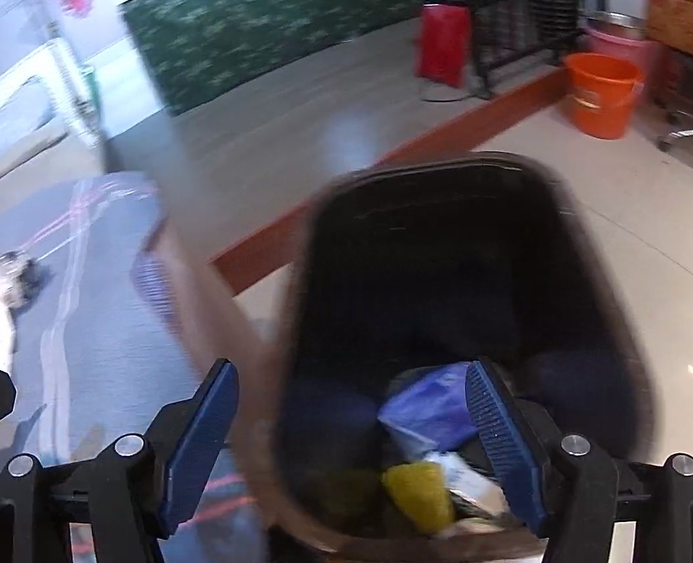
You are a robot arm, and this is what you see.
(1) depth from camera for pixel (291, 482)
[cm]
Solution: The depth is 18.9 centimeters.
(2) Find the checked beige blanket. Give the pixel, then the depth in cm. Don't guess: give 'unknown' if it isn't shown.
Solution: unknown
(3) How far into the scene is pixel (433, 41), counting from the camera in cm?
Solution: 137.7 centimeters from the camera.
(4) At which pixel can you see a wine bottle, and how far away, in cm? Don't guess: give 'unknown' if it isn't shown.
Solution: unknown
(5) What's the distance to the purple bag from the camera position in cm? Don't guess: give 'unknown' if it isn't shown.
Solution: The camera is 44.2 centimeters from the purple bag.
